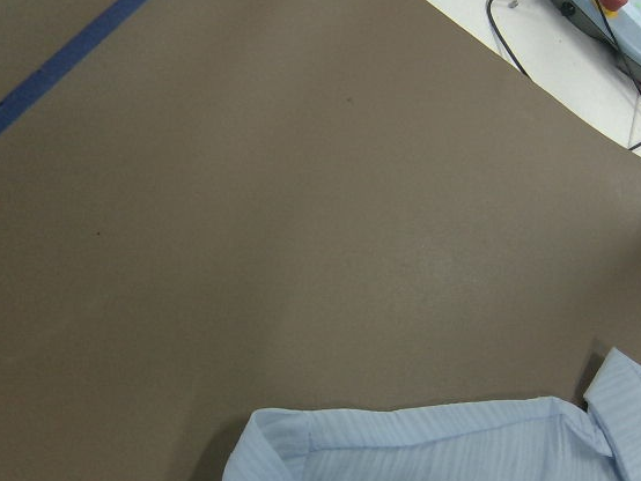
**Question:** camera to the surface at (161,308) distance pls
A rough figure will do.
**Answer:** The depth of the surface at (161,308) is 219 millimetres.

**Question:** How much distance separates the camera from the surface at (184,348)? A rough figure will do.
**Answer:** The estimated depth of the surface at (184,348) from the camera is 216 millimetres.

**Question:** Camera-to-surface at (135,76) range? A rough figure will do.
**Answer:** Relative to the camera, the surface at (135,76) sits at a depth of 255 millimetres.

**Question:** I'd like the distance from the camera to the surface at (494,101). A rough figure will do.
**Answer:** The camera sees the surface at (494,101) at a depth of 355 millimetres.

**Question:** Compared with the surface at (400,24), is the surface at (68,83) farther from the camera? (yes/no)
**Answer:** No

